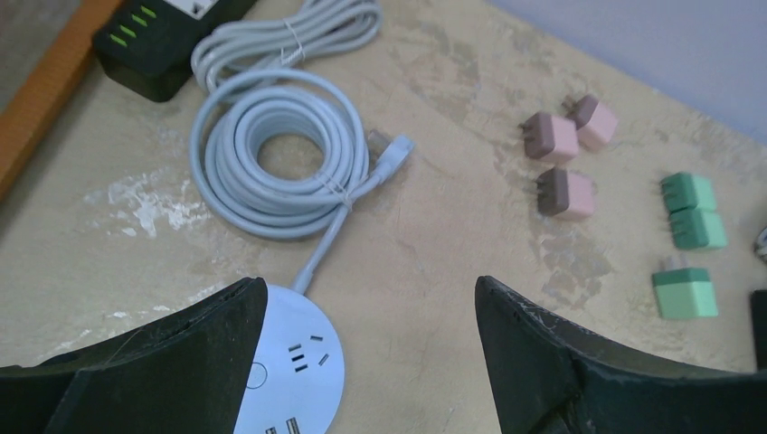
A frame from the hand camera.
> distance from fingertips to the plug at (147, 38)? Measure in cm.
24.5
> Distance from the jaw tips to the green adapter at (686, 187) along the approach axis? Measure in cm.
22.5
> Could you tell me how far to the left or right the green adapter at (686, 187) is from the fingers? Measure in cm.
32.9 to the right
